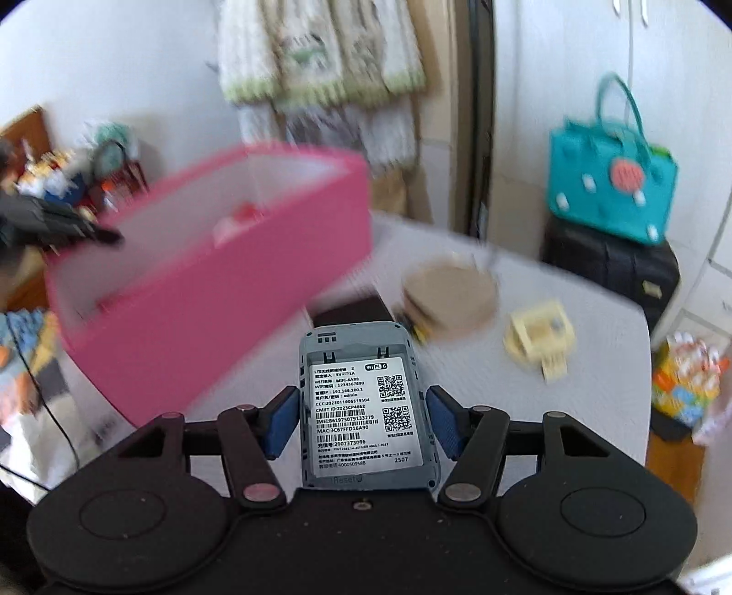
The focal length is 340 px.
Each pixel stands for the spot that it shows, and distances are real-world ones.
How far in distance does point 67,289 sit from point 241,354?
0.709ft

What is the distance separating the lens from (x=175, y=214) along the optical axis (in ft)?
1.13

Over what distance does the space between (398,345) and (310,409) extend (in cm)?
4.5

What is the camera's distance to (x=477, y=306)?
25.8 cm

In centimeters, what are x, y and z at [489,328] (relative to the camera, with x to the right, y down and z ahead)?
(10.9, 0.9, 27.4)

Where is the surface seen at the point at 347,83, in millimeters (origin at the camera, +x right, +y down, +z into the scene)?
(-30, -592, 711)

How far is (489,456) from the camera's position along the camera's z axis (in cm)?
6.8

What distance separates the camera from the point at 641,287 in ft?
1.83

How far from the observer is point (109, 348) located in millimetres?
165

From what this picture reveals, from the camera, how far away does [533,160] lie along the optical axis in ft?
2.46

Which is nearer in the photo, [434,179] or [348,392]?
[348,392]

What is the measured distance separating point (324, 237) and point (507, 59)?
0.77 m

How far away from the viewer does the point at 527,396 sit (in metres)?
0.22

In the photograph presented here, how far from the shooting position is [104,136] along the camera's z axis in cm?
74.1

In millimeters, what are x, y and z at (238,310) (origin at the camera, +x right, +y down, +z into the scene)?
(-90, -6, 240)

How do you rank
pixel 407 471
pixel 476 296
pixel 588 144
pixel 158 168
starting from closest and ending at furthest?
pixel 407 471 < pixel 476 296 < pixel 588 144 < pixel 158 168

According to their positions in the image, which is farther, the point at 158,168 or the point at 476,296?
the point at 158,168

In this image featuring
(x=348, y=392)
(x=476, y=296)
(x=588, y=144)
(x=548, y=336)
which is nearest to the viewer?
(x=348, y=392)

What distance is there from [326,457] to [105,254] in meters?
0.34

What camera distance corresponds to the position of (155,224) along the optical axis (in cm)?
32.8

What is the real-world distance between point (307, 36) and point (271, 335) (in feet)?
2.41

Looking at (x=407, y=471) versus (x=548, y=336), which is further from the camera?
(x=548, y=336)

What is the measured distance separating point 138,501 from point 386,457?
81mm
